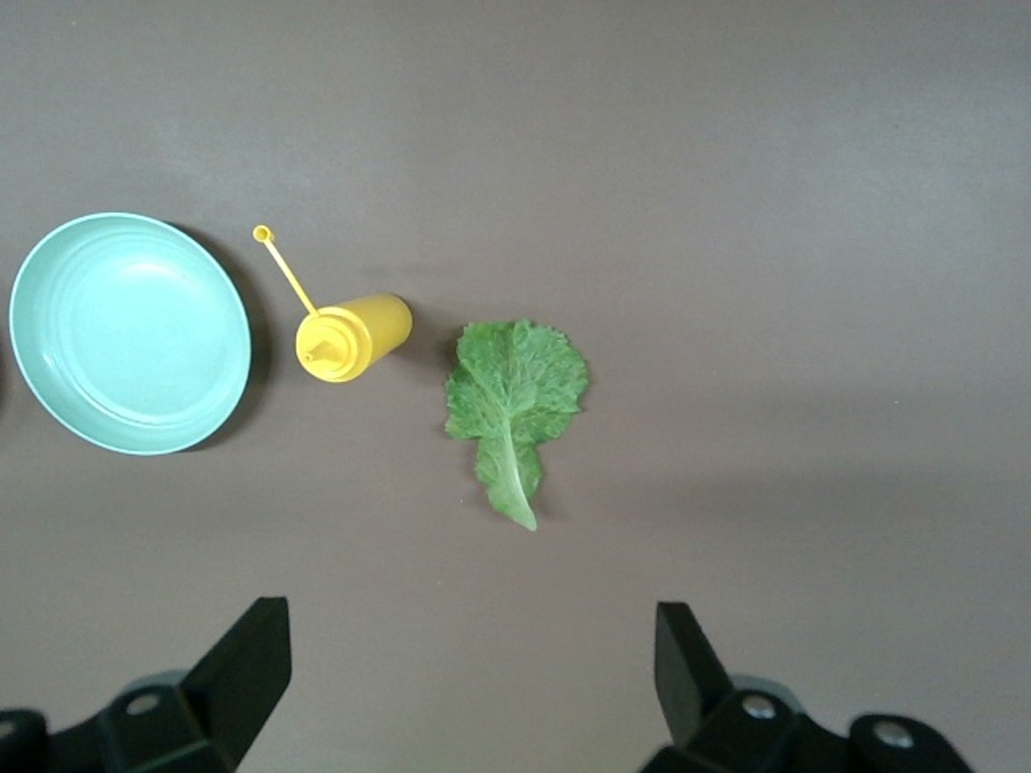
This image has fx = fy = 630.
Horizontal move in the image needed to bring the mint-green plate @ <131, 337> to the green lettuce leaf: right.
In the frame, the yellow plastic squeeze bottle relative to the green lettuce leaf is on the left.
